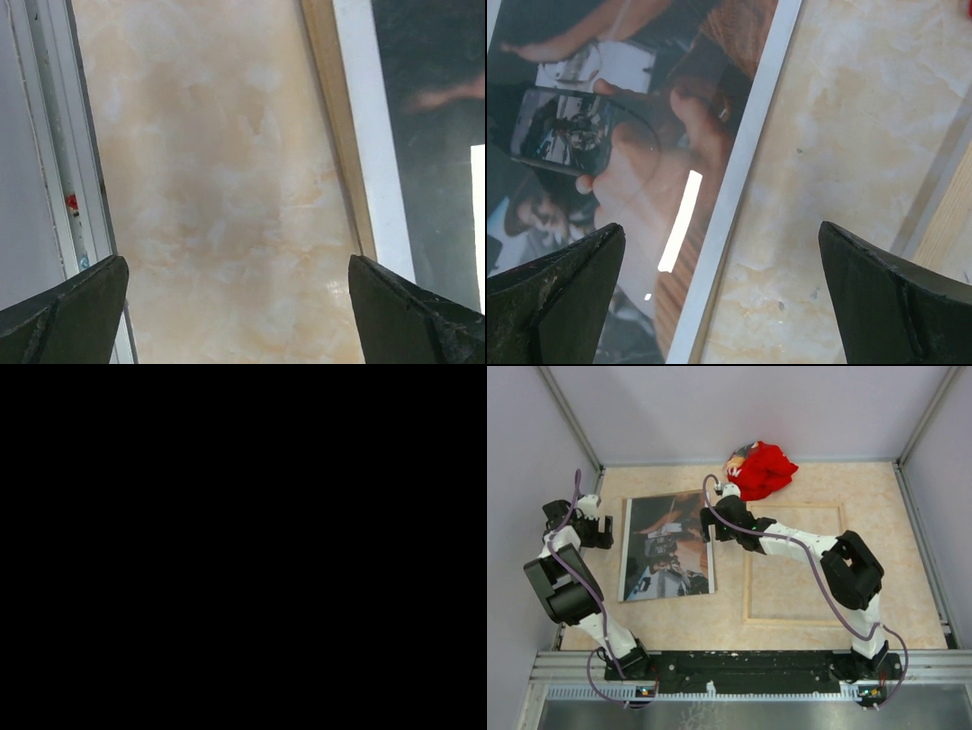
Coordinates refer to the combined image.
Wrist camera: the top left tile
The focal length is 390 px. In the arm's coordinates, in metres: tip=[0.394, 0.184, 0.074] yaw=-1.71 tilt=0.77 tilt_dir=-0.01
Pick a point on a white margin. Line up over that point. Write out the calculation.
White margin: at (379, 136)
Spot straight below the gripper: (249, 243)
Error right in the picture ~ 0.062 m
Error up in the picture ~ 0.053 m
Picture right, in the arm's axes = (cos(yaw), sin(yaw)) = (cos(-1.71), sin(-1.71)) = (-0.139, -0.990)
Picture up, in the arm's axes = (-sin(yaw), cos(yaw)) = (0.990, -0.139)
Move = error right * picture right + error up * picture up = 0.062 * (-0.139, -0.990) + 0.053 * (0.990, -0.139) = (0.044, -0.069) m
Goal = tip + move = (0.394, 0.184) + (0.044, -0.069) = (0.438, 0.115) m
Distance to move = sqrt(0.044**2 + (-0.069)**2) = 0.082 m
Lined up already (within 0.02 m)? 0.082 >= 0.02, so no
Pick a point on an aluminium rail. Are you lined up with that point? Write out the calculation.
Aluminium rail: at (60, 180)
Spot straight below the gripper: (249, 243)
Error right in the picture ~ -0.125 m
Error up in the picture ~ 0.031 m
Picture right, in the arm's axes = (cos(yaw), sin(yaw)) = (cos(-1.71), sin(-1.71)) = (-0.139, -0.990)
Picture up, in the arm's axes = (-sin(yaw), cos(yaw)) = (0.990, -0.139)
Move = error right * picture right + error up * picture up = -0.125 * (-0.139, -0.990) + 0.031 * (0.990, -0.139) = (0.048, 0.119) m
Goal = tip + move = (0.394, 0.184) + (0.048, 0.119) = (0.442, 0.303) m
Distance to move = sqrt(0.048**2 + 0.119**2) = 0.128 m
Lined up (within 0.02 m)? 0.128 >= 0.02, so no
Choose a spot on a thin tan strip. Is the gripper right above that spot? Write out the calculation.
Thin tan strip: at (329, 109)
Spot straight below the gripper: (249, 243)
Error right in the picture ~ 0.038 m
Error up in the picture ~ 0.066 m
Picture right, in the arm's axes = (cos(yaw), sin(yaw)) = (cos(-1.71), sin(-1.71)) = (-0.139, -0.990)
Picture up, in the arm's axes = (-sin(yaw), cos(yaw)) = (0.990, -0.139)
Move = error right * picture right + error up * picture up = 0.038 * (-0.139, -0.990) + 0.066 * (0.990, -0.139) = (0.060, -0.047) m
Goal = tip + move = (0.394, 0.184) + (0.060, -0.047) = (0.454, 0.137) m
Distance to move = sqrt(0.060**2 + (-0.047)**2) = 0.076 m
Lined up (within 0.02 m)? 0.076 >= 0.02, so no
